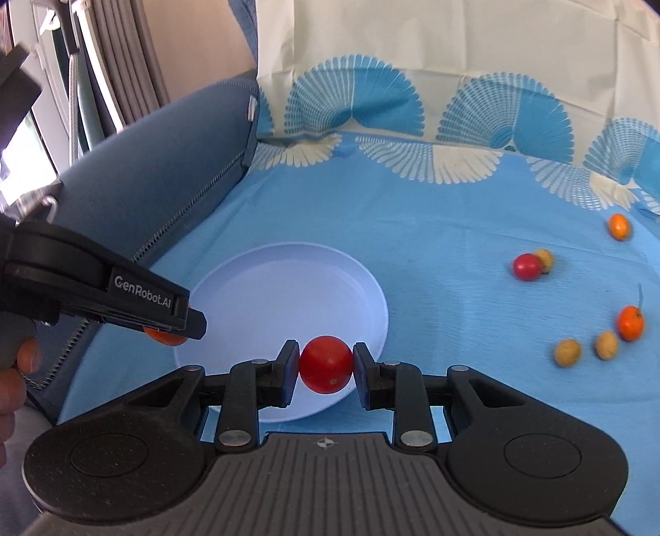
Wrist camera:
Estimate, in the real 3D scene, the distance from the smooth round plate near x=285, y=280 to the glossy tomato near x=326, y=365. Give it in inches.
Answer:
Measured in 3D, the distance from the smooth round plate near x=285, y=280 to the glossy tomato near x=326, y=365 is 7.9 inches.
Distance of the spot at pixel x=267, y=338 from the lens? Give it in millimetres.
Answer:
The camera sees the spot at pixel x=267, y=338 at a depth of 278 millimetres.
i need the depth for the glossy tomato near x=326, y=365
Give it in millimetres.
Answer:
The distance from the camera to the glossy tomato near x=326, y=365 is 128 millimetres.
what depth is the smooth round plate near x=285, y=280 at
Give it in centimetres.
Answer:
The distance between the lens and the smooth round plate near x=285, y=280 is 32.1 centimetres.
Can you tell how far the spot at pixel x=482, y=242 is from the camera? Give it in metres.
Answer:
In this image, the depth of the spot at pixel x=482, y=242 is roughly 0.339 metres.
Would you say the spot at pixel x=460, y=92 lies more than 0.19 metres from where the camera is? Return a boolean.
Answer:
true
